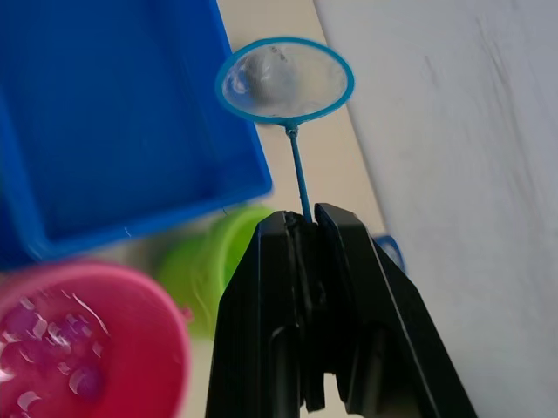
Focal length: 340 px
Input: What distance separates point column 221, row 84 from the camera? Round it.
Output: ~0.19 m
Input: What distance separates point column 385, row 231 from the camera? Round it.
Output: ~0.69 m
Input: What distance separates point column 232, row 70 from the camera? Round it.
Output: ~0.19 m
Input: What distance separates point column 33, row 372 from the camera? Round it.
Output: ~0.21 m
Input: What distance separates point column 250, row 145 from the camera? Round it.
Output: ~0.35 m
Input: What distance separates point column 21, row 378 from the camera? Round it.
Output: ~0.21 m
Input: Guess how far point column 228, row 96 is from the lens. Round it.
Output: ~0.18 m
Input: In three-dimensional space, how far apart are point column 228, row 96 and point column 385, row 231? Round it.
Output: ~0.57 m
